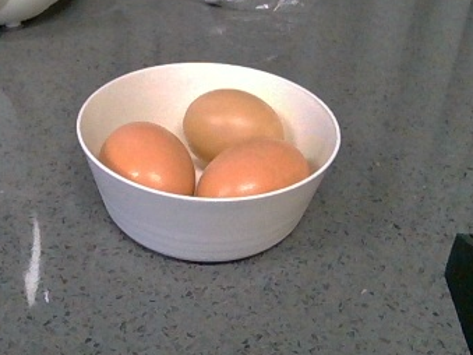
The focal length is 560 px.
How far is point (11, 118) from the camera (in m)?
0.342
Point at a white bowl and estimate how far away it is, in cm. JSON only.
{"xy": [189, 228], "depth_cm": 21.7}
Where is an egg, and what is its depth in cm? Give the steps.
Location: (143, 151)
Opposite edges: (105, 140), (194, 169)
Apparent size = √((194 − 105)² + (169 − 140)²) = 94 px
Real size ≈ 4.3 cm
Distance = focal length × real size ÷ apparent size = 560 × 4.3 ÷ 94 = 25.6 cm
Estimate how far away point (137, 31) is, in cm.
47.0
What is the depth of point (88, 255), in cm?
24.3
